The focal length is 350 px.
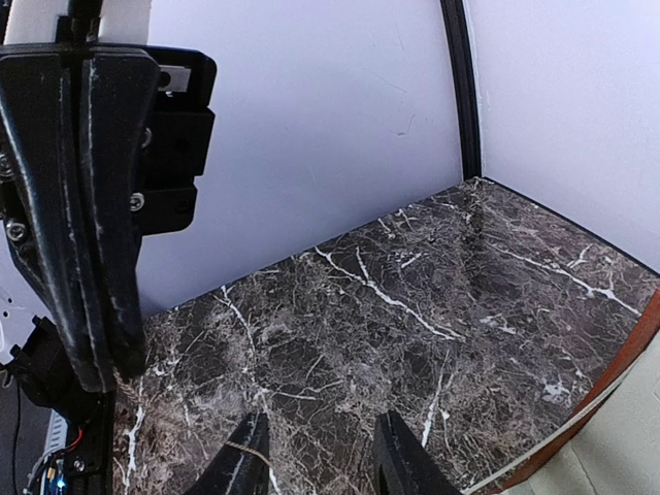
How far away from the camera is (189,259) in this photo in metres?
0.561

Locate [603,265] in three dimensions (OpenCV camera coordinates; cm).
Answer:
(37.6, 2.2, 36.4)

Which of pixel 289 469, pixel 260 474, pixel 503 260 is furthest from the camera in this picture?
pixel 503 260

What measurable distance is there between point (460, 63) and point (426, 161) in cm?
20.0

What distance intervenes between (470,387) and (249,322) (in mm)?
291

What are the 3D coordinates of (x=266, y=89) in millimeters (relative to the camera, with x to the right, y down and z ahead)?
(-79, -236, 484)

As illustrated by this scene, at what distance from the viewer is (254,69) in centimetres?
46.4

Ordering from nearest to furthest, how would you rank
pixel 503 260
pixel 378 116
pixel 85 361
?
pixel 85 361 < pixel 503 260 < pixel 378 116

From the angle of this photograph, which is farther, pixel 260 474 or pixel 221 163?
pixel 221 163

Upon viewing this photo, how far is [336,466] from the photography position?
0.905ft

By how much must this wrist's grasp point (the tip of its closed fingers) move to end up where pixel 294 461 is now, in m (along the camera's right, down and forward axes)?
(-0.024, 0.146, 0.195)

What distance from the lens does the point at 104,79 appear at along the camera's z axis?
0.222ft

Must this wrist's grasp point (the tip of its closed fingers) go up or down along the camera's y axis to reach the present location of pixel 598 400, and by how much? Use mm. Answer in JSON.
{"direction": "down", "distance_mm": 19}

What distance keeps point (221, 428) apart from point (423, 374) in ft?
0.720

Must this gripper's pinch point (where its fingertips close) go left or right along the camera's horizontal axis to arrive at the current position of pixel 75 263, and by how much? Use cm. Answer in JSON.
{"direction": "left", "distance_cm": 4.0}

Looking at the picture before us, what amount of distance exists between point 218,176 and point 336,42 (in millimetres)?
279

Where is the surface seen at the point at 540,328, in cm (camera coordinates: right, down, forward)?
(24.3, 8.8, 33.0)

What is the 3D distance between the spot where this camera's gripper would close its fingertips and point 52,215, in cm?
8.7

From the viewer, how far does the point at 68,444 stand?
0.321 meters

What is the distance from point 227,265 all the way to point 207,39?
1.195 feet

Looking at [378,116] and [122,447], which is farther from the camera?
[378,116]

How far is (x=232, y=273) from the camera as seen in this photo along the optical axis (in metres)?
0.602

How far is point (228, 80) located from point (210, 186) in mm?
162

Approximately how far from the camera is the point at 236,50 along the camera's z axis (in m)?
0.441

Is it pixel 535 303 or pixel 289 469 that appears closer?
pixel 289 469

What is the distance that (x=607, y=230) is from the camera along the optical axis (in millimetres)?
410

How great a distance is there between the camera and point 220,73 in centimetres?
44.9
